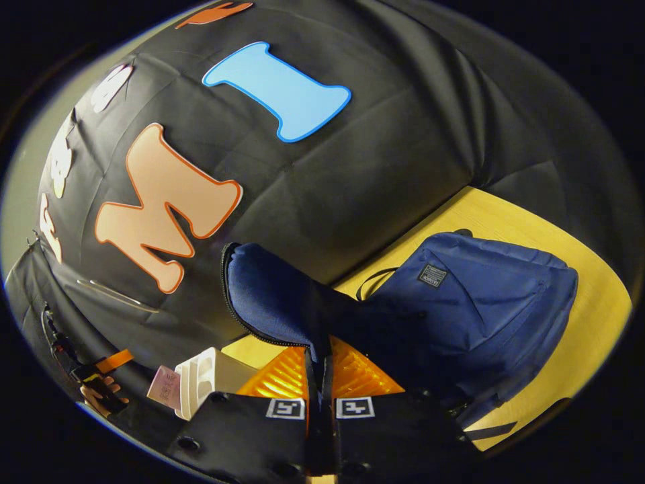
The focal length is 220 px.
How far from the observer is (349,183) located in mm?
363

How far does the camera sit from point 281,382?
7.8 centimetres

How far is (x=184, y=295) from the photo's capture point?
17.47 inches

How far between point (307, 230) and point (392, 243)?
21.4 cm

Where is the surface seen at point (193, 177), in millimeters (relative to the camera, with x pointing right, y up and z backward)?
(-225, 131, -313)

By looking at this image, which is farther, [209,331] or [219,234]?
[209,331]

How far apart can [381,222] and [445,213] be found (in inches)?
6.09

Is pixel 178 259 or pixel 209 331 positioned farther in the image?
pixel 209 331

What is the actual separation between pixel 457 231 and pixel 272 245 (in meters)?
0.361

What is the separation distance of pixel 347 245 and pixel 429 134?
30.7 cm

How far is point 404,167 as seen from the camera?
35.5 cm

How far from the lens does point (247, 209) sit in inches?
14.22

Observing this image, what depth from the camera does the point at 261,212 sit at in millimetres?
369

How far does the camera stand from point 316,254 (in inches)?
17.42

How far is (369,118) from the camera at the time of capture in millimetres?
299

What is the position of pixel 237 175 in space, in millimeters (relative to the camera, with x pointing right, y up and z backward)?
(-143, 129, -328)

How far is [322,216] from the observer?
394 millimetres

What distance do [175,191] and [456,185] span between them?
1.883 ft

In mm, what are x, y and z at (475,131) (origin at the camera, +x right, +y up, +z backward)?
(328, 273, -315)

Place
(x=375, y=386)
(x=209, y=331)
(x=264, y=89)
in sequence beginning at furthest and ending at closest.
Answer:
1. (x=209, y=331)
2. (x=264, y=89)
3. (x=375, y=386)

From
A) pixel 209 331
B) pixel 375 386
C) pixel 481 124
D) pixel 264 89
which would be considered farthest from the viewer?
pixel 209 331

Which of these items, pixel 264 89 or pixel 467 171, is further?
pixel 467 171

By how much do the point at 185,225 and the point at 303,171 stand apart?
0.818 ft
